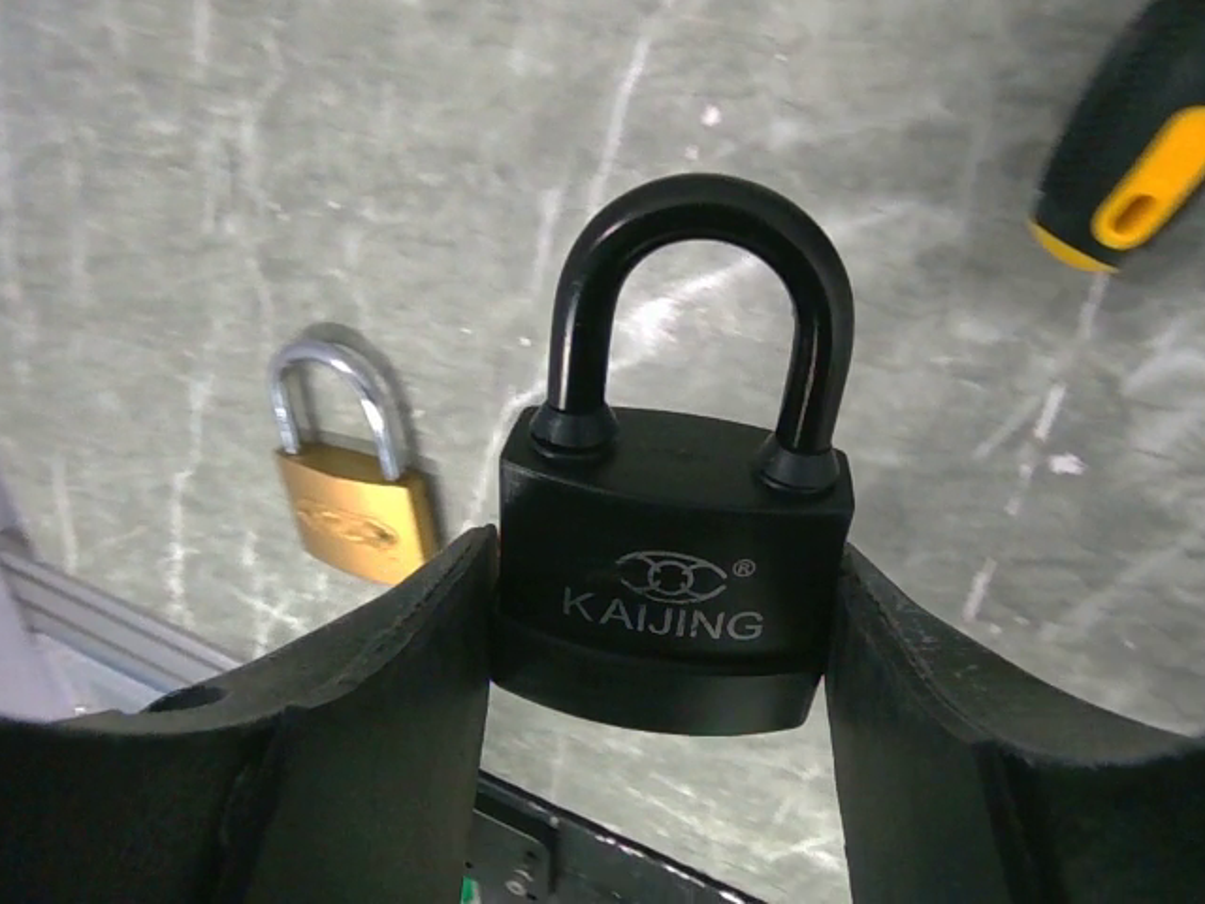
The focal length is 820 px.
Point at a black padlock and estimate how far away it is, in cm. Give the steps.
Position in the image: (671, 509)
Endpoints: (665, 730), (691, 175)
Size in pixels = √((691 - 665)² + (730 - 175)²) = 556 px
True size ≈ 8.6 cm
Distance from the camera = focal length · true size / size in pixels = 820 · 8.6 / 556 = 12.7 cm
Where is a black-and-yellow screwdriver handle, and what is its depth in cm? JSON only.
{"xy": [1172, 115], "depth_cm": 14.3}
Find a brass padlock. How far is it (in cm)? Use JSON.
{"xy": [354, 494], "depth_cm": 30.7}
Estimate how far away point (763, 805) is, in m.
0.329
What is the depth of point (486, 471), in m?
0.298
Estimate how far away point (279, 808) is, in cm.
6.3
